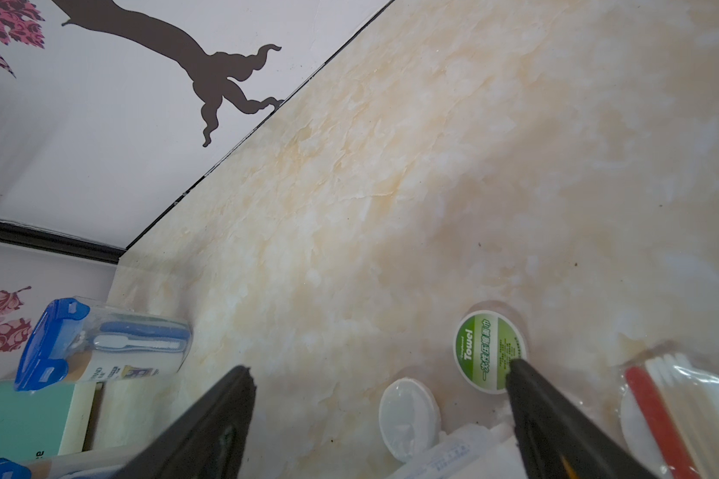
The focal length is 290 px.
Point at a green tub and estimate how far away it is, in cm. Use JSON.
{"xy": [490, 350], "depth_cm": 19.4}
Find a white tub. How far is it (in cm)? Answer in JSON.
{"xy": [407, 419], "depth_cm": 20.4}
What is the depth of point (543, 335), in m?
0.185
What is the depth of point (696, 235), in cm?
16.1
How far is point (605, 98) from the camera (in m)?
0.214
